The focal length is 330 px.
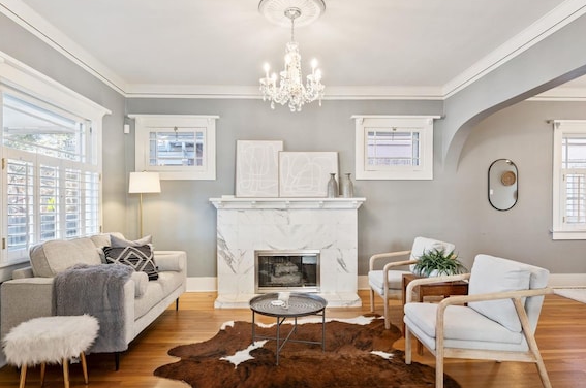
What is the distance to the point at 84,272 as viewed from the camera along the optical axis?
2471 mm

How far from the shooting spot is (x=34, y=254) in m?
2.55

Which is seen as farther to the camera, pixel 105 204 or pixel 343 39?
pixel 105 204

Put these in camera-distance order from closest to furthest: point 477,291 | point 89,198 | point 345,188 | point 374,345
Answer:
point 477,291, point 374,345, point 89,198, point 345,188

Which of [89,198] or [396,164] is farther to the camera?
[396,164]

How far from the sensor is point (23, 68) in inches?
108

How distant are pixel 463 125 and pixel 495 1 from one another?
1852 millimetres

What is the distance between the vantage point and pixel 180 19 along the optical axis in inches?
115

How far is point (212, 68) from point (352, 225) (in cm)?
266

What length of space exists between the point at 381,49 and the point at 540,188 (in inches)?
131

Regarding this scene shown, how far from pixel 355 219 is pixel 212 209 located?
1.99m

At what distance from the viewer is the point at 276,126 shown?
187 inches

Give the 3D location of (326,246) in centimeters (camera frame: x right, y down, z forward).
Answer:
(44, 70, 440)

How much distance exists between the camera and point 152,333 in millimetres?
3180

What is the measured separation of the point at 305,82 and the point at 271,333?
3.07 metres

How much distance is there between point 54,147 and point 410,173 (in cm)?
436

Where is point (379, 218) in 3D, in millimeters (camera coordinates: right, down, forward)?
(1251, 355, 4787)

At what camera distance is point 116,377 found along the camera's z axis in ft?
7.80

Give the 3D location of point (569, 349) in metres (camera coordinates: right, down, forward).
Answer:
(2.39, 1.34, 2.84)

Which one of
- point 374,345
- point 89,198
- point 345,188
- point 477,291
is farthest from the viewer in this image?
point 345,188

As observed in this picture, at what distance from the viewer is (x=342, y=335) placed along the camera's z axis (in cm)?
310

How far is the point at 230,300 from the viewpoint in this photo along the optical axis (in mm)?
4062

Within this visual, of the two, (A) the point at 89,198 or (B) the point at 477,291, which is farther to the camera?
(A) the point at 89,198
